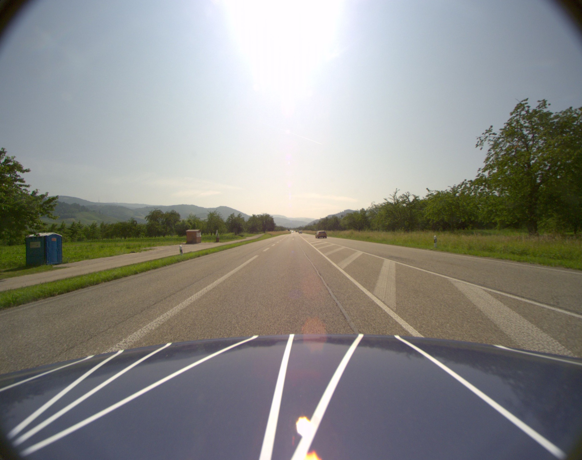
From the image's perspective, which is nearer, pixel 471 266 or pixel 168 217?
pixel 471 266

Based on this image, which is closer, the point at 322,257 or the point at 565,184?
the point at 322,257

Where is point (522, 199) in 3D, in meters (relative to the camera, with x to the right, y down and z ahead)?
(17.96, -2.57, 15.93)

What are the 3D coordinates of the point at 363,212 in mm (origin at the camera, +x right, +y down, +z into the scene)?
(20342, -5702, 58266)

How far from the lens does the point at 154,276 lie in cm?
837

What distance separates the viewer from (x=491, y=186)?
18297 mm

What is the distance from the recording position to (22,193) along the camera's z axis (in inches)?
432

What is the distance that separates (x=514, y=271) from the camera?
285 inches

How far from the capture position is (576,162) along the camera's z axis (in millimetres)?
13792

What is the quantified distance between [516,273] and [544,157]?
1270 cm

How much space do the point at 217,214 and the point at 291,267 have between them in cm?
7632

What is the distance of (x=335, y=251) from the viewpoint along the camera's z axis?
15.4m

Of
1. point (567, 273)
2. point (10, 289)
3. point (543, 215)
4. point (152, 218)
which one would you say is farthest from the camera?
point (152, 218)

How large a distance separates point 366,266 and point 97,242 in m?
53.6

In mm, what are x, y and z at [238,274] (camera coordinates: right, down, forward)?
(-2154, 1686, 8268)

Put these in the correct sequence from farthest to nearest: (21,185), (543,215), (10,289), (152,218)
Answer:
(152,218) → (543,215) → (21,185) → (10,289)

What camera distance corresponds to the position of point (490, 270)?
24.6 feet

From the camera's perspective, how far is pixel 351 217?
58750mm

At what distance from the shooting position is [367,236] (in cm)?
3182

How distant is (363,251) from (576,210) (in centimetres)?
1640

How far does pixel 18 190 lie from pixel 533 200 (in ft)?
110

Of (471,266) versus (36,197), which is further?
(36,197)

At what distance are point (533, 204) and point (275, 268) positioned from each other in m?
20.7
